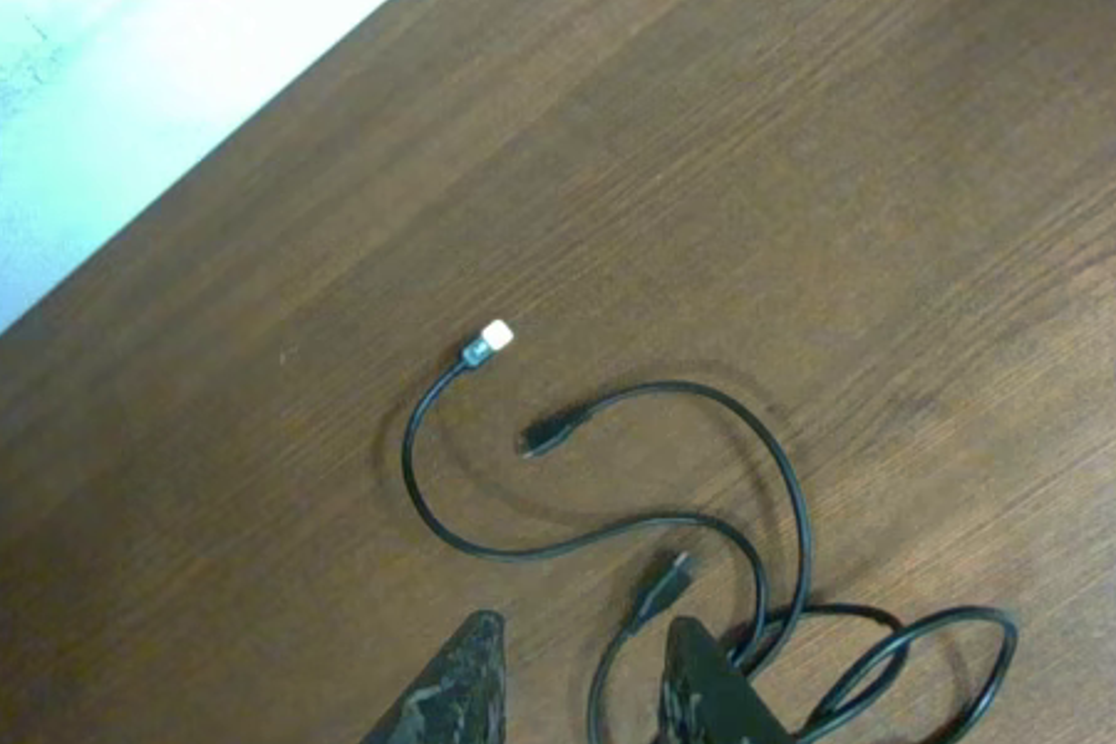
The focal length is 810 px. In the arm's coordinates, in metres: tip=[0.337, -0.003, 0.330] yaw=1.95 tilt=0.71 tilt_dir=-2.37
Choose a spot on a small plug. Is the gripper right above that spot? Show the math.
Small plug: at (665, 589)
Where the gripper would land: (797, 559)
Error right in the image ≈ -0.067 m
Error up in the image ≈ -0.016 m
Image right, in the arm's axes = (cos(yaw), sin(yaw)) = (cos(1.95), sin(1.95)) = (-0.370, 0.929)
Image up, in the arm's axes = (-sin(yaw), cos(yaw)) = (-0.929, -0.370)
Move = error right · image right + error up · image up = -0.067 · (-0.370, 0.929) + (-0.016) · (-0.929, -0.370) = (0.040, -0.056) m
Goal = tip + move = (0.337, -0.003) + (0.040, -0.056) = (0.377, -0.059) m
Length of the move = √(0.040² + (-0.056)²) = 0.069 m
Lined up (within 0.02 m)? 0.069 ≥ 0.02, so no
